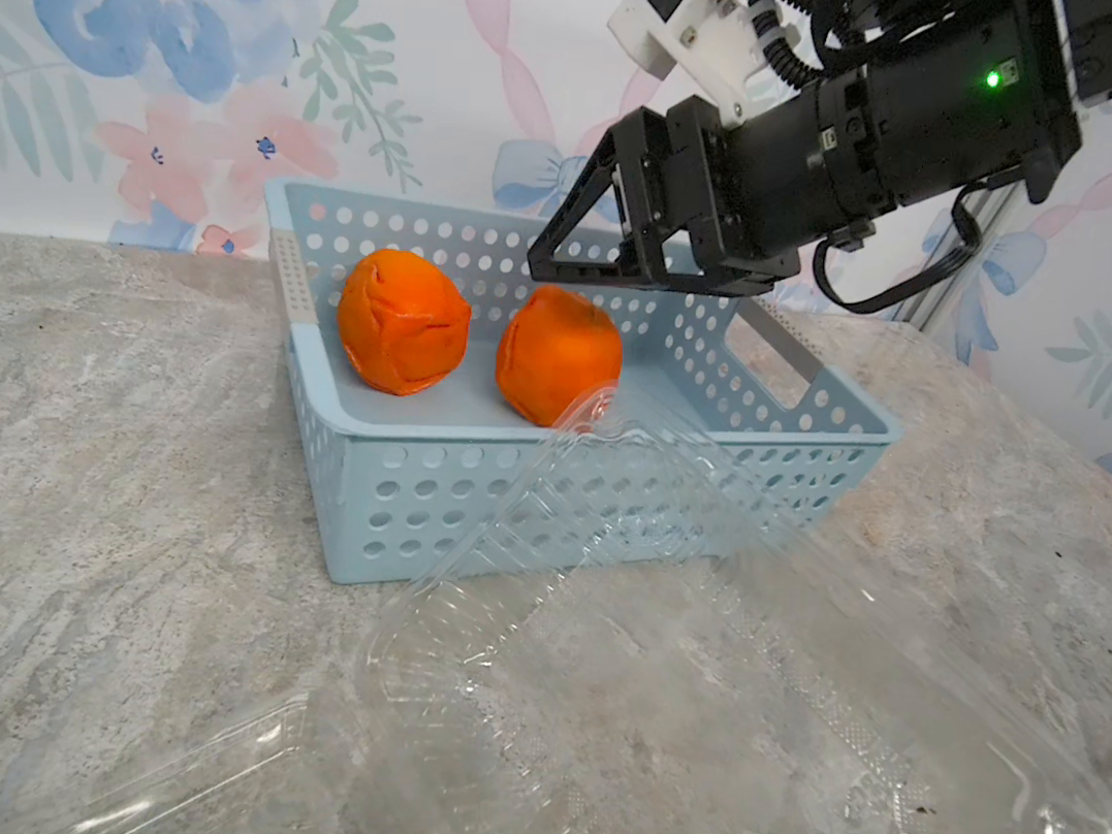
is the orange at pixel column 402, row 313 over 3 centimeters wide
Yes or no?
Yes
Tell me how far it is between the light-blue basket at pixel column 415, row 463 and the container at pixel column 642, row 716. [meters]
About 0.136 meters
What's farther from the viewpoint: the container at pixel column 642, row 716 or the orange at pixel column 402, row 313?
The orange
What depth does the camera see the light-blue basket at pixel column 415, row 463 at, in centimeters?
About 25.6 centimeters
